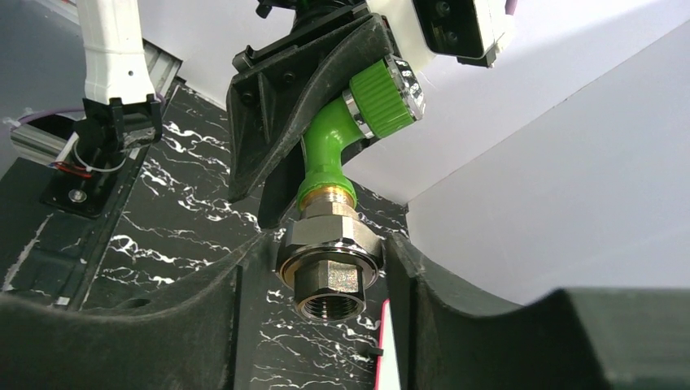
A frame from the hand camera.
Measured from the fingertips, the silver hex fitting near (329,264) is 2.6 centimetres away.
